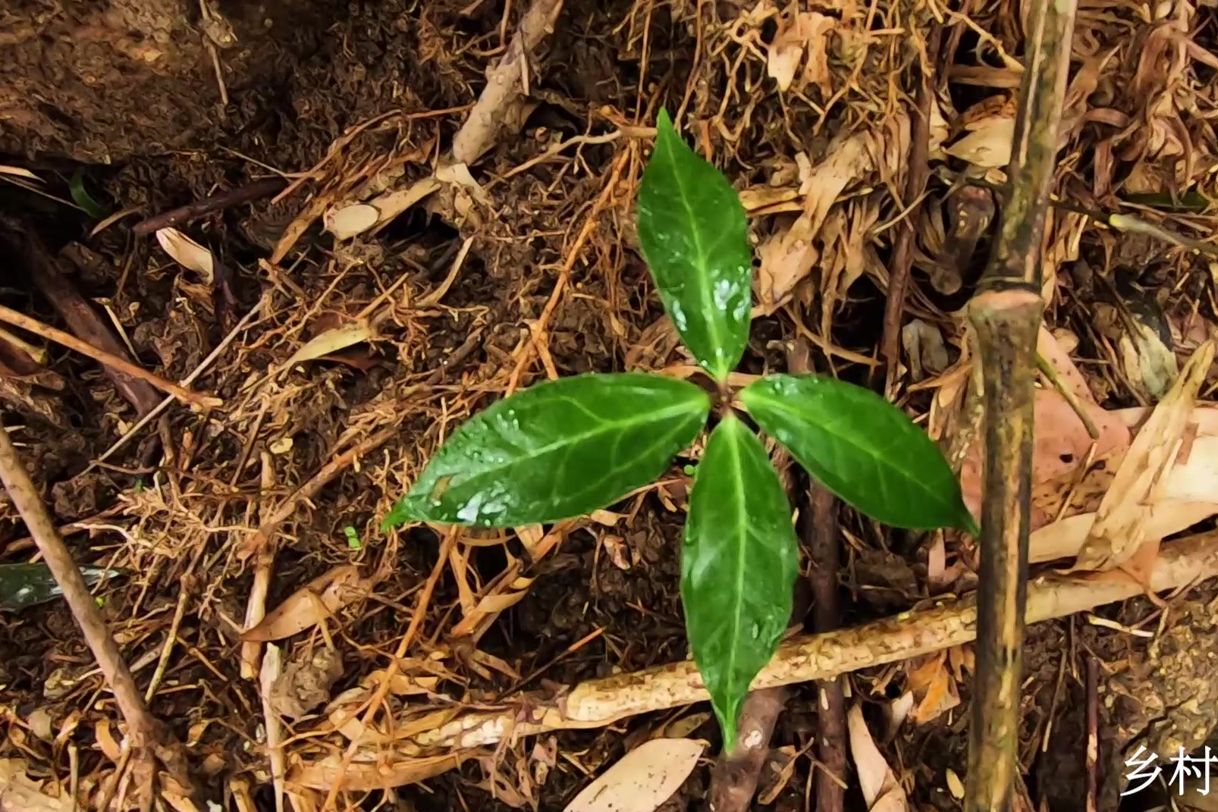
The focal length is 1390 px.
### How wide do my fingers need to spread to hold the green leaf near 737,565?
(A) 2 centimeters
(B) 3 centimeters
(C) 5 centimeters
B

### Tell me the distance between the camera and the green leaf near 737,565.
(A) 37 centimeters
(B) 19 centimeters
A

### How long do you think the pale dried leaf near 1141,471 is?
(A) 8 centimeters
(B) 17 centimeters
A

### How long is the green leaf near 737,565 physically?
(A) 29 centimeters
(B) 13 centimeters
(C) 19 centimeters
(D) 9 centimeters
D

### How far does the wooden stick on ground near 933,621 lie from the point of view of this shot?
(A) 27 centimeters
(B) 45 centimeters
B

